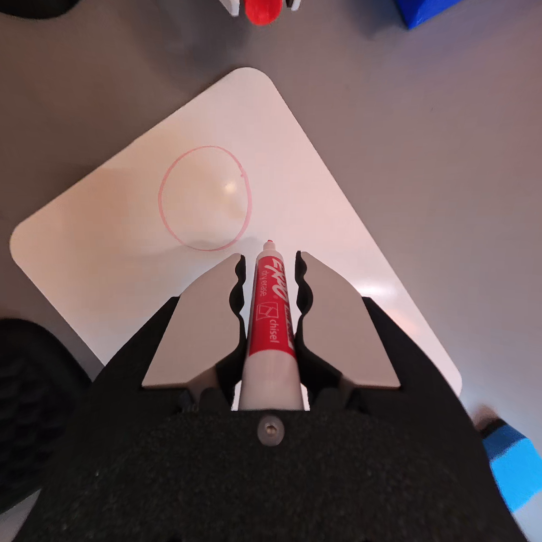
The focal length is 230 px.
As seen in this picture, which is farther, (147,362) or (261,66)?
(261,66)

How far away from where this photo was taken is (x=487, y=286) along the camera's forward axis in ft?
0.636

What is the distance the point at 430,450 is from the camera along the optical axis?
0.050 metres

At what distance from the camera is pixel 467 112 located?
0.181 m

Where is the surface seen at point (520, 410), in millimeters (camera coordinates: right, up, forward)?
(225, -126, 205)

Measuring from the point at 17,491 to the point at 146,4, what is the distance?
1.175ft

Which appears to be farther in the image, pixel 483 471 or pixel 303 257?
pixel 303 257

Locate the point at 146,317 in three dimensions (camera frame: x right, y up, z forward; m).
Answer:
(-0.097, -0.036, 0.177)

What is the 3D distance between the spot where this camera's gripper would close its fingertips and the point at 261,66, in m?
0.146

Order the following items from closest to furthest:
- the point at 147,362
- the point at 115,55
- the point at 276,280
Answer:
the point at 147,362
the point at 276,280
the point at 115,55

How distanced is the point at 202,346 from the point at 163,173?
149mm

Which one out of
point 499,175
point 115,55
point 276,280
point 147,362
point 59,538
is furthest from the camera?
point 499,175

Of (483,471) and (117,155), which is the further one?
(117,155)

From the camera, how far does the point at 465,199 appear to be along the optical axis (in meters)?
0.187

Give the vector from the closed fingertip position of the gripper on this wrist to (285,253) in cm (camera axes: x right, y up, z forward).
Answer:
(1.2, 0.6, 3.6)

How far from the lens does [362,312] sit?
0.086 meters

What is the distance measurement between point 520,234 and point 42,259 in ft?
1.251

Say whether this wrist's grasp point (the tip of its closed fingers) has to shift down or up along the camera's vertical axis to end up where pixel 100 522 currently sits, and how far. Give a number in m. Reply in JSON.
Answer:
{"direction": "down", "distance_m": 0.050}

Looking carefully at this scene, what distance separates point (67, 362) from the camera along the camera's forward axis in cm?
17.0

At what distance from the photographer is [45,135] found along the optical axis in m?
0.163

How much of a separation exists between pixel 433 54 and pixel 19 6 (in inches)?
11.56

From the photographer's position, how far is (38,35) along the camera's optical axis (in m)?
0.159

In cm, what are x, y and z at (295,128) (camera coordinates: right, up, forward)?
(1.9, 10.9, 17.4)

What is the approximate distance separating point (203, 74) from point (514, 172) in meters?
0.259

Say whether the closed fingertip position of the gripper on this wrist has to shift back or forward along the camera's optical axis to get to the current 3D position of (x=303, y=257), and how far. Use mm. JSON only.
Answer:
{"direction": "back", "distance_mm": 24}

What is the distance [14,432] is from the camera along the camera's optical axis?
159 mm

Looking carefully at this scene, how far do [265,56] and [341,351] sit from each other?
211 millimetres
